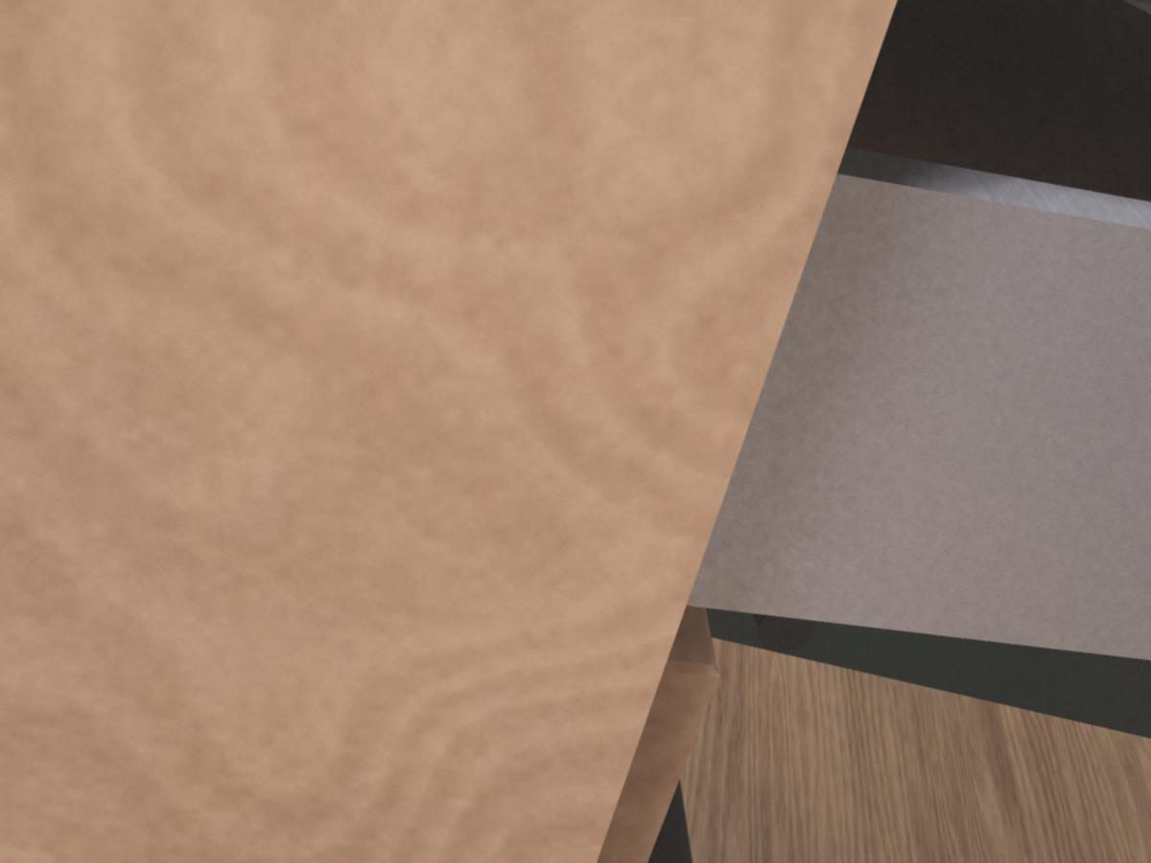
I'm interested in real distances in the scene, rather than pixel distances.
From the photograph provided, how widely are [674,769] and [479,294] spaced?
8.8cm

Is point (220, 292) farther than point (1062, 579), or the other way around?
point (1062, 579)

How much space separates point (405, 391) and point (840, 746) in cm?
42.2

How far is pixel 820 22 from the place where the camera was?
4.38 inches

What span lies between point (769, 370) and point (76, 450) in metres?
0.075

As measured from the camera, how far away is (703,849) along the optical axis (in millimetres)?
460

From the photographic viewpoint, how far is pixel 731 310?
0.128 metres

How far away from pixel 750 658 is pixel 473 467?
0.426 metres

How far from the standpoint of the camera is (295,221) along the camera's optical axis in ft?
0.392

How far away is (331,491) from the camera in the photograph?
0.453 ft

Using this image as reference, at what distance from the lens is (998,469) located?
0.157 meters

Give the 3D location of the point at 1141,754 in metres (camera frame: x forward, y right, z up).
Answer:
(0.547, 0.238, -0.136)

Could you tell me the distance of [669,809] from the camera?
29.8 centimetres

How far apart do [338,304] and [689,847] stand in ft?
0.673

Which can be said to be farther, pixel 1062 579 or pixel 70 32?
pixel 1062 579

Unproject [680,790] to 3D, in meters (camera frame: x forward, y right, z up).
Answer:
(0.306, 0.025, -0.085)

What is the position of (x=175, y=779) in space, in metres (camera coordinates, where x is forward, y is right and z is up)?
(0.163, -0.050, -0.044)

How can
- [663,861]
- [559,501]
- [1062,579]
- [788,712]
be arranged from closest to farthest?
1. [559,501]
2. [1062,579]
3. [663,861]
4. [788,712]

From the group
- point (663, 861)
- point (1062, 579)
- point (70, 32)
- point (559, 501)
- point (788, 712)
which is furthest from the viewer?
point (788, 712)

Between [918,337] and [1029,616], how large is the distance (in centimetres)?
4.9

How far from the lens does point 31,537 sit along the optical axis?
13.9 centimetres

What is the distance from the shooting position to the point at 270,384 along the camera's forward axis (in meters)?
0.130
